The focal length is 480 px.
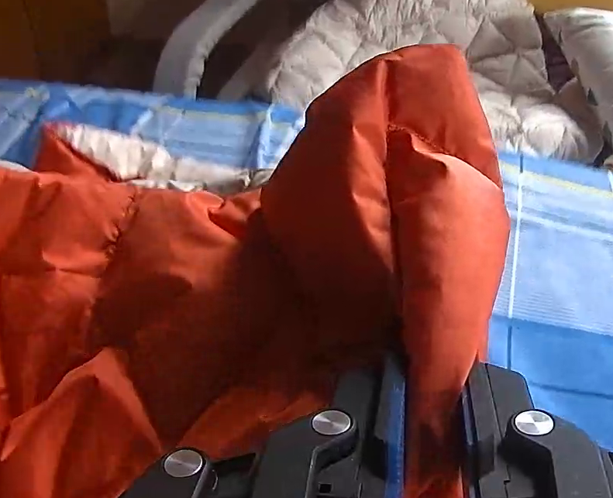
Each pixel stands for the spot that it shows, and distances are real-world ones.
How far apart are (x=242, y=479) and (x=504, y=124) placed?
581 millimetres

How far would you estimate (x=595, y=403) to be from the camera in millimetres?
240

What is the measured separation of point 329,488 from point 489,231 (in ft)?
0.227

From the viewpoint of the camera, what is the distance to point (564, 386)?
0.818 ft

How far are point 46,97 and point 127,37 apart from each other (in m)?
1.282

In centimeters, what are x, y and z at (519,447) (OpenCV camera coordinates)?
(3.4, 3.4, 7.0)

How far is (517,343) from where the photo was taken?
0.273 metres

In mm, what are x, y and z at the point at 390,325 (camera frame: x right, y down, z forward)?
(20, 19, 114)

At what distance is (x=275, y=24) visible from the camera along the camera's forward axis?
98.0 centimetres

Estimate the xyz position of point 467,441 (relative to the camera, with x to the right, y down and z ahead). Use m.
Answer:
(0.027, 0.035, 0.077)

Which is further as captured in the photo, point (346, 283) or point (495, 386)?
point (346, 283)

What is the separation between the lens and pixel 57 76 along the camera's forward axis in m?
1.487

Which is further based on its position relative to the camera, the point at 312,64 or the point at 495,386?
the point at 312,64

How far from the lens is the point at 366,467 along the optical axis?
0.075 meters

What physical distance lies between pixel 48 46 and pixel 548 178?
1639mm

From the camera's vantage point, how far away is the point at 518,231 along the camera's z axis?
332 millimetres

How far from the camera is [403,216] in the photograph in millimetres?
107

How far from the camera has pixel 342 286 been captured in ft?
0.406

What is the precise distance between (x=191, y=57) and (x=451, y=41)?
0.409 m

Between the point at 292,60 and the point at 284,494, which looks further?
the point at 292,60

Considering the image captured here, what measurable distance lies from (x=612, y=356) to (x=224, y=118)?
40.0 centimetres

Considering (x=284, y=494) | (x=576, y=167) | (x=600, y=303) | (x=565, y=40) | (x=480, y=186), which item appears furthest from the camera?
(x=565, y=40)

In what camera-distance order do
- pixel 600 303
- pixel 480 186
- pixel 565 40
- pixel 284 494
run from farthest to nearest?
pixel 565 40
pixel 600 303
pixel 480 186
pixel 284 494
